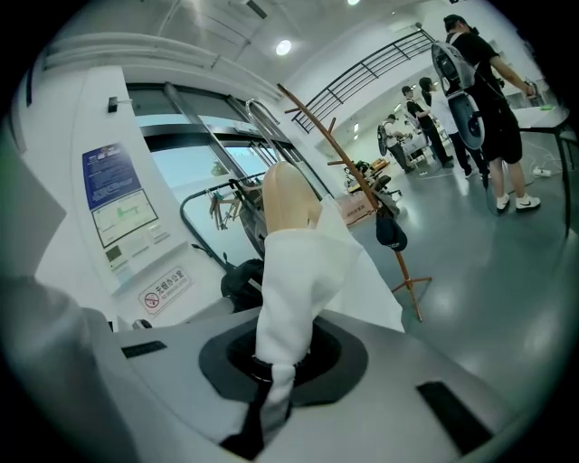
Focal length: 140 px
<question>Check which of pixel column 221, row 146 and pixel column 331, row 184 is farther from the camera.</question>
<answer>It's pixel column 331, row 184.</answer>
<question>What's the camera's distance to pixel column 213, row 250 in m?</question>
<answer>That's 0.65 meters.</answer>
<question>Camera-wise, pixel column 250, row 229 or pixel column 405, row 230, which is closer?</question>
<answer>Pixel column 250, row 229, I think.</answer>
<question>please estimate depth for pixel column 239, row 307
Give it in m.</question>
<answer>The depth is 0.52 meters.</answer>
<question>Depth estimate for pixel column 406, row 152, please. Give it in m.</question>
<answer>2.88 meters, roughly.</answer>
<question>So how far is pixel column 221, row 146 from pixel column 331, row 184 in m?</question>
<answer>I'd say 2.98 meters.</answer>
